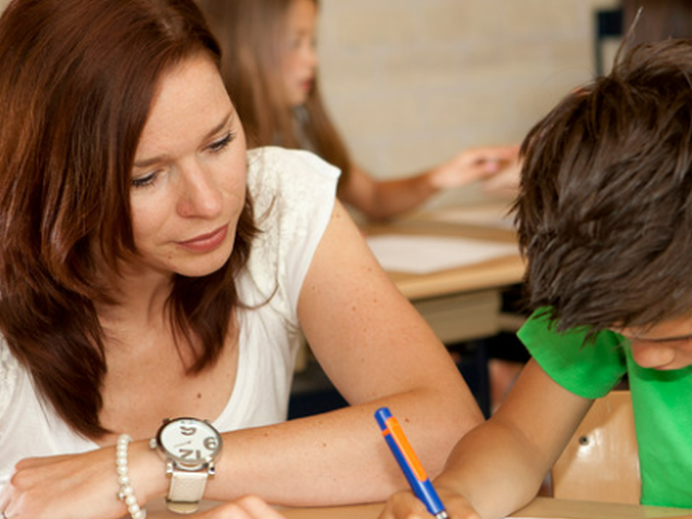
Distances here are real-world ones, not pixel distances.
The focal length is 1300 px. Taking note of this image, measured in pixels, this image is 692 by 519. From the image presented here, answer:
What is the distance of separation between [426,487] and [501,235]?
1836 mm

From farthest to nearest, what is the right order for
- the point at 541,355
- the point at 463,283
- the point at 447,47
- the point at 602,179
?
the point at 447,47, the point at 463,283, the point at 541,355, the point at 602,179

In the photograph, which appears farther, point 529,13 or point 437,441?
point 529,13

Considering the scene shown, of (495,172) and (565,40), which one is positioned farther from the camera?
(565,40)

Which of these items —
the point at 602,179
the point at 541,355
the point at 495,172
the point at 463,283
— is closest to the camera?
the point at 602,179

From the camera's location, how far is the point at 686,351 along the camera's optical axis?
109 cm

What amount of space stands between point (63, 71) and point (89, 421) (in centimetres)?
37

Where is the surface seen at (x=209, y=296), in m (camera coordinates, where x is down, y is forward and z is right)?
(0.04, 1.46, -0.15)

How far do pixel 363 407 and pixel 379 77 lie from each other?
228cm

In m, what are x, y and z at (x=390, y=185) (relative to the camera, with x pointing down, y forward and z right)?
(-0.18, 3.19, 0.11)

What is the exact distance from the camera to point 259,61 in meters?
2.88

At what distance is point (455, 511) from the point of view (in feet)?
3.58

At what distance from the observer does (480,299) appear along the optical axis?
250 cm

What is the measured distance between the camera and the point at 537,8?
3.77 meters

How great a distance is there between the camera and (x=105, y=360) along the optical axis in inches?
56.5

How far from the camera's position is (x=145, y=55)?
127 centimetres

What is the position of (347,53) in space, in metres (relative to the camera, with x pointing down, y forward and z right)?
(-0.54, 3.45, 0.00)

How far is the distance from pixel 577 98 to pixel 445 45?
8.49ft

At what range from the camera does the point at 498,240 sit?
282 cm

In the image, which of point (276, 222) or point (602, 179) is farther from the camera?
point (276, 222)

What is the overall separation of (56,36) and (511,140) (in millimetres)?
2686

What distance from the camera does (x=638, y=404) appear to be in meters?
1.30

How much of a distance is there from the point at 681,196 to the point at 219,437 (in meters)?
0.51
